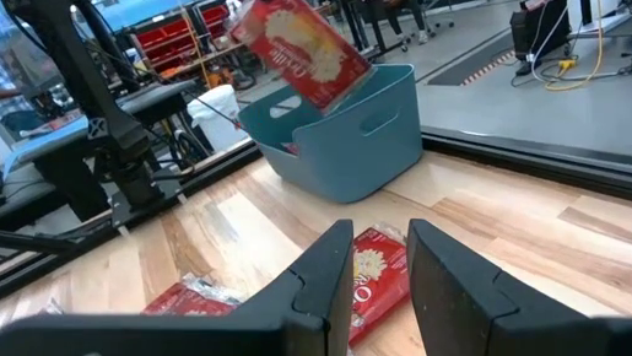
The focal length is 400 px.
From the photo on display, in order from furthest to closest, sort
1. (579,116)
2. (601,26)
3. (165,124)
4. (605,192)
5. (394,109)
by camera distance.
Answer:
(601,26)
(579,116)
(165,124)
(394,109)
(605,192)

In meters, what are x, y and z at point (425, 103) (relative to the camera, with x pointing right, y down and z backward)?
(0.796, -0.539, -2.839)

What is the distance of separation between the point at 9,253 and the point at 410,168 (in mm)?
795

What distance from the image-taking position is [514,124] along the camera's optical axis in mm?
2075

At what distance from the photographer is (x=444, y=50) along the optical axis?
3.599 metres

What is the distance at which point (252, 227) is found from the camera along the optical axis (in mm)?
538

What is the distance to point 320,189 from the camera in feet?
1.662

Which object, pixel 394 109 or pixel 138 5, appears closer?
pixel 394 109

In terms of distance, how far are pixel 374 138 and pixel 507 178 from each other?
155 mm

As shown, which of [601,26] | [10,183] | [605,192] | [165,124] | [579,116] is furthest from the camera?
[601,26]

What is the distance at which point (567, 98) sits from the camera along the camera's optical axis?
212.4cm

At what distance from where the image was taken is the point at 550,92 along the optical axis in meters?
2.261

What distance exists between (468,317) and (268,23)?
472mm

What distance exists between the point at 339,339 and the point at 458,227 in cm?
32.2

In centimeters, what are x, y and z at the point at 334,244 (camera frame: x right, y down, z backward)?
(0.4, 1.5, -8.9)

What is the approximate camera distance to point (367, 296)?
0.316 metres

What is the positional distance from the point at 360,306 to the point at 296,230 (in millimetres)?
187

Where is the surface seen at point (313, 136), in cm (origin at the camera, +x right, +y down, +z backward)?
(-0.2, -4.7, -45.3)

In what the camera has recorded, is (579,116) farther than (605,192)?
Yes

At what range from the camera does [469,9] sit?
4.747 m

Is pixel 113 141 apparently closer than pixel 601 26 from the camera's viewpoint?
Yes

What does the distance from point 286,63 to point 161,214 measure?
15.17 inches

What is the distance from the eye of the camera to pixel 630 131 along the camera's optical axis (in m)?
1.644
